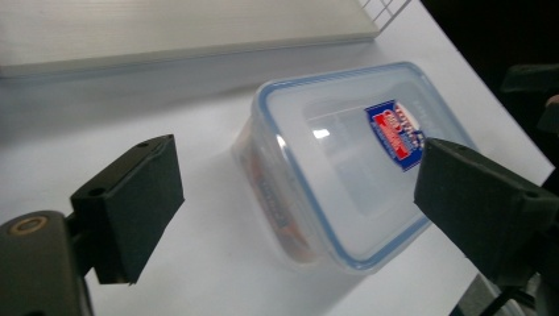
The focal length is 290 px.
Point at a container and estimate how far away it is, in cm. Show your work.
Pixel: (328, 145)
Edge pixels: (316, 75), (403, 248)
Size in pixels = sqrt((403 - 316)**2 + (248 - 75)**2) = 194 px
Actual size ~ 12.3 cm
Depth = focal length * actual size / size in pixels = 290 * 12.3 / 194 = 18.4 cm
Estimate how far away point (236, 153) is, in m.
0.224
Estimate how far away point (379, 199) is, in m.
0.172
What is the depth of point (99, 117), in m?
0.190
